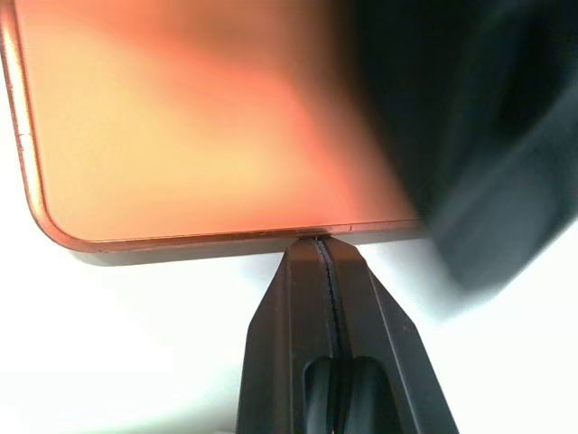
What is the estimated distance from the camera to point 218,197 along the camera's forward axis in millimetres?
87

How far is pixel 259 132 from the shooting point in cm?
9.1

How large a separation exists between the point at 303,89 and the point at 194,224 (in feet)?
0.151

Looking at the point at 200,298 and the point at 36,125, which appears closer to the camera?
the point at 36,125

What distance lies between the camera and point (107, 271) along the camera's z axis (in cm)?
8.8

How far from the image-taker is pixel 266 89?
9.2cm

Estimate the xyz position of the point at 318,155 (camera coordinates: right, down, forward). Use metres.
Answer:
(0.009, -0.016, 0.096)

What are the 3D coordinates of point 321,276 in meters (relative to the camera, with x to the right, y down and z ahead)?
(0.007, 0.012, 0.072)

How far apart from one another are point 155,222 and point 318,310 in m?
0.042

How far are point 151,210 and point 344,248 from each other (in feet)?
0.148

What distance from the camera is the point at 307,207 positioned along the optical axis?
0.094 metres

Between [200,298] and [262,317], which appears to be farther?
[200,298]

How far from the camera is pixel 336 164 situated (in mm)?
97

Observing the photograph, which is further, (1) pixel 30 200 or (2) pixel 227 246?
(2) pixel 227 246

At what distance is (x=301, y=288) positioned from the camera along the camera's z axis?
6.8cm

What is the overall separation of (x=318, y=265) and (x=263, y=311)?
16 millimetres

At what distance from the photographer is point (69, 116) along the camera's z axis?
7.5cm

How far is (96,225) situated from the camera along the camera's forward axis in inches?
3.02

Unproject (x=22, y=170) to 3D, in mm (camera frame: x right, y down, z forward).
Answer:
(-54, -10, 73)

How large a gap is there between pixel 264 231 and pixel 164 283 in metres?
0.029
